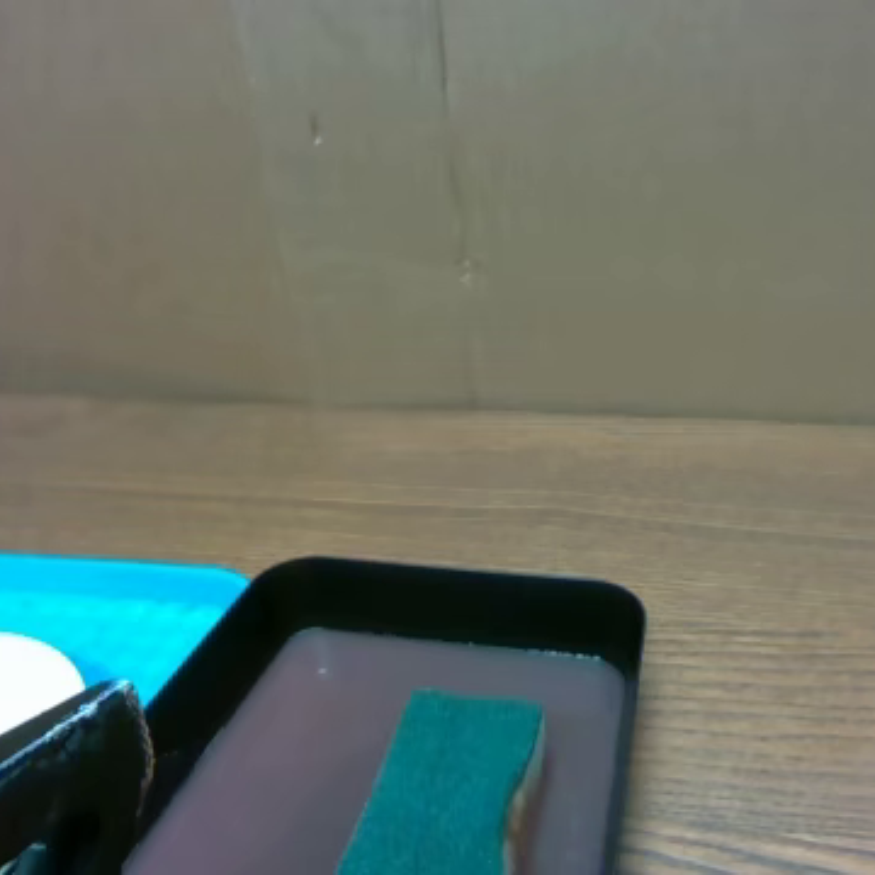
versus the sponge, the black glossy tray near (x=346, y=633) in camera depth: farther
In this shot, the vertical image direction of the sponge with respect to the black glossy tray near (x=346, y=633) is down.
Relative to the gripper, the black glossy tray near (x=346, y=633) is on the left.
